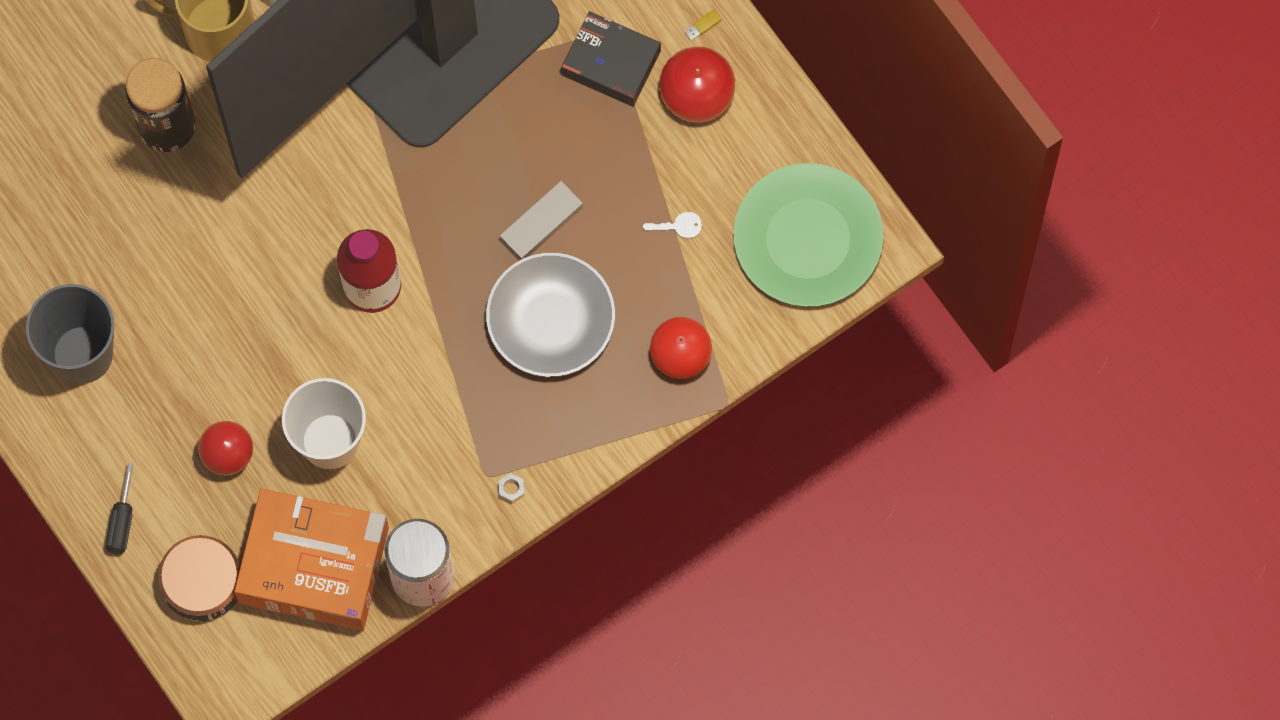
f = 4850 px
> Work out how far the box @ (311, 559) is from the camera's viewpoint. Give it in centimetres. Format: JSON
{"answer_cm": 497}
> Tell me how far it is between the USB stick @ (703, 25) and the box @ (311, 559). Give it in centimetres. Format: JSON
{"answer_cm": 72}
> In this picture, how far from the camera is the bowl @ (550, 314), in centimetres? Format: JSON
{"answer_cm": 509}
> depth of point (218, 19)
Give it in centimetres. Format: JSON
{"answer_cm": 518}
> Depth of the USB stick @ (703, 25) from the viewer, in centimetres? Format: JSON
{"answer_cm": 517}
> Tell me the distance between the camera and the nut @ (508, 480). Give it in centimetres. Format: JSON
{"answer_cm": 504}
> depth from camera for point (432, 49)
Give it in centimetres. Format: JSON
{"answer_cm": 512}
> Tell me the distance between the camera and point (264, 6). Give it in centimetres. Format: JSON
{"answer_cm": 519}
